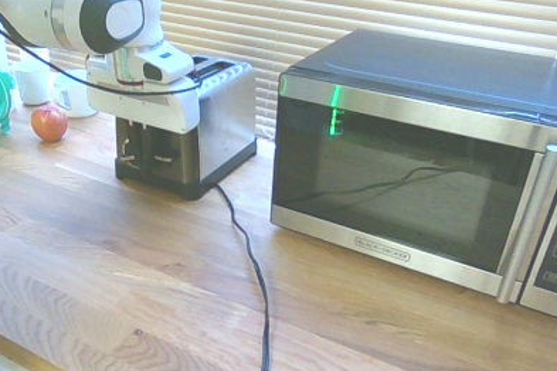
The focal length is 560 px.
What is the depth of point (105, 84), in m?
0.856
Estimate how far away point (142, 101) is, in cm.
82.3
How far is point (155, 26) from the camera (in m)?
0.765
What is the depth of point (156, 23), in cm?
76.6
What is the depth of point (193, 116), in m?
0.792
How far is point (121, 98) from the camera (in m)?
0.846
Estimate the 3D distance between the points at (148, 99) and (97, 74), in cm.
10.1
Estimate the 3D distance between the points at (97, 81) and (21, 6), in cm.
18.4
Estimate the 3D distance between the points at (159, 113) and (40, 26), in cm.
20.3
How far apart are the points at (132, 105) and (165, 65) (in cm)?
10.8
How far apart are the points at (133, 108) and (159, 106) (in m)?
0.052
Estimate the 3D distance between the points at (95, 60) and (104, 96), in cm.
5.7
